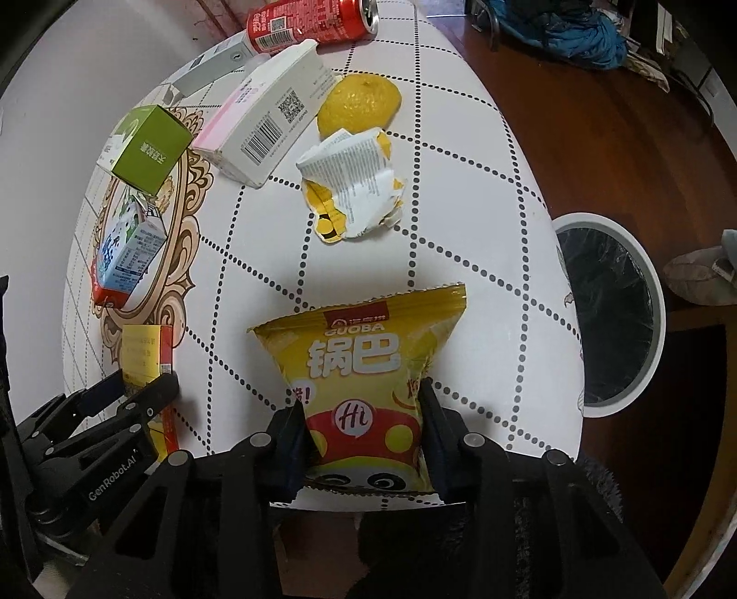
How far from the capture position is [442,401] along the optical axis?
0.123 metres

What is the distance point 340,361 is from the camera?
0.310 ft

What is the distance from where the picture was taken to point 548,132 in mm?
533

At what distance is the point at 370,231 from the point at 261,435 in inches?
4.17

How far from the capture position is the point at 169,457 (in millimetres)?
62

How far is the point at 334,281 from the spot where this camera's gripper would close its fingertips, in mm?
56

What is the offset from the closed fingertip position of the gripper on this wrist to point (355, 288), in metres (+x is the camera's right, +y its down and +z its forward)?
(-0.006, -0.049, 0.009)

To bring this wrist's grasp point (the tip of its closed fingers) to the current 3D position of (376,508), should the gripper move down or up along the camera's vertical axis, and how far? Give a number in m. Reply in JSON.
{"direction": "down", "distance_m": 0.068}

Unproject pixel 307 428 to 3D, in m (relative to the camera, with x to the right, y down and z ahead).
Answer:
(-0.019, 0.038, 0.088)

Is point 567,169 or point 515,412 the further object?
point 567,169

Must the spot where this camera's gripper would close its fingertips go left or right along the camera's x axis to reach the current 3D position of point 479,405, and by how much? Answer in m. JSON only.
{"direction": "right", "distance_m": 0.051}

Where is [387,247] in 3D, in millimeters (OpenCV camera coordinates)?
(11, -33, 137)

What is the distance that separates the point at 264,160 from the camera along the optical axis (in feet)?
0.492

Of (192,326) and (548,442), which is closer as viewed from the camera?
(548,442)

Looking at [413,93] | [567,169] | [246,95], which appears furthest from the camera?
[567,169]

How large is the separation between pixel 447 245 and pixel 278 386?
11.1 cm

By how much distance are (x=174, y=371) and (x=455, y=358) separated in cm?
17.5

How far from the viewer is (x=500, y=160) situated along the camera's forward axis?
13.0 centimetres

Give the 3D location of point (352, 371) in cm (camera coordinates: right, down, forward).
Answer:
(-0.4, 1.9, 9.2)

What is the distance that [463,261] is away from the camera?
129 millimetres

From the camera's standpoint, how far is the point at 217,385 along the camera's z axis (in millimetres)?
150

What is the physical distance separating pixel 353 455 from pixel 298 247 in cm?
10.9

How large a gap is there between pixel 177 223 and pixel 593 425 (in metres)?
0.770

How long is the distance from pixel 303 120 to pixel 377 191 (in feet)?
0.283

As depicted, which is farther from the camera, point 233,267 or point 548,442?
point 233,267

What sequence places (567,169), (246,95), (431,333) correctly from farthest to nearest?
(567,169) → (246,95) → (431,333)

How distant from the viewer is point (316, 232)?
14.2 centimetres
